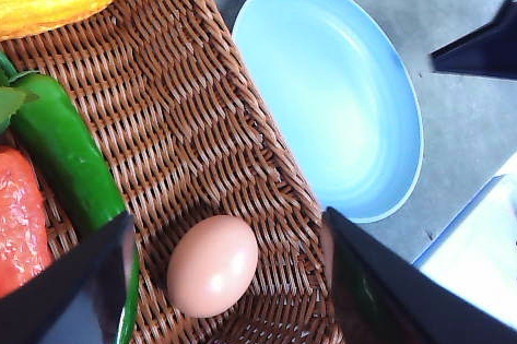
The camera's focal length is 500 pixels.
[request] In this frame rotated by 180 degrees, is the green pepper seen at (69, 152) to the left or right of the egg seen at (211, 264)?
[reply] Right
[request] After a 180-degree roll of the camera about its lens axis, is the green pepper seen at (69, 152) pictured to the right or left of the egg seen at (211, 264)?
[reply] Right
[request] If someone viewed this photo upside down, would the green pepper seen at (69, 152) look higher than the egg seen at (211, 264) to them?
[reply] No
